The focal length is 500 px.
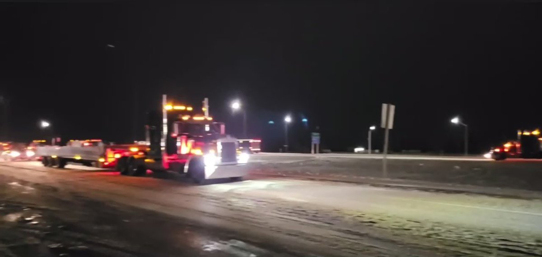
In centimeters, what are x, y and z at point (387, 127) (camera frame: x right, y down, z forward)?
(473, -5, 2042)

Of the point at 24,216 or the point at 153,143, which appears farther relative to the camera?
the point at 153,143

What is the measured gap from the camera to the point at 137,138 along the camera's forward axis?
1254 inches

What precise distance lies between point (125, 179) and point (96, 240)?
1402cm

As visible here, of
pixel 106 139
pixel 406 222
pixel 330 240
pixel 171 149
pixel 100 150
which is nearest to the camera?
pixel 330 240

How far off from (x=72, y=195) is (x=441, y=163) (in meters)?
21.4

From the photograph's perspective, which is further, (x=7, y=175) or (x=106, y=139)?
(x=106, y=139)

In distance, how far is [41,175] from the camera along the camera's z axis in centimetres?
2633

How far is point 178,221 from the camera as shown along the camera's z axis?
11.7 meters

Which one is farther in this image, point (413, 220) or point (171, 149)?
point (171, 149)

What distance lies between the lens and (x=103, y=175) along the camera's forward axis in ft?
85.1

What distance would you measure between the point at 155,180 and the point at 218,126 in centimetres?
381

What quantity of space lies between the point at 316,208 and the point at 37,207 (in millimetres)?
7795

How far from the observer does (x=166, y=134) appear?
2311 cm

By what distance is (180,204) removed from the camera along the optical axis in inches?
576

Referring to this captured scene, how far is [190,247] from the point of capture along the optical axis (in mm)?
8992

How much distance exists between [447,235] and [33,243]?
789cm

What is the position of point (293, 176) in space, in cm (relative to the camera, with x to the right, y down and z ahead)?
(111, 232, 2453)

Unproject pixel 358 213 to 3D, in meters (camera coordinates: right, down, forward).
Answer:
(2.18, 2.10, 12.51)

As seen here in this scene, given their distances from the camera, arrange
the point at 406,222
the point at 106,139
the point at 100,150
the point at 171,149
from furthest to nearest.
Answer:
the point at 106,139
the point at 100,150
the point at 171,149
the point at 406,222

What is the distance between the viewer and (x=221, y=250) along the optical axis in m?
8.71

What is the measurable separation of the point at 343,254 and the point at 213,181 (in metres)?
13.6

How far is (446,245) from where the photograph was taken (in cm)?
899
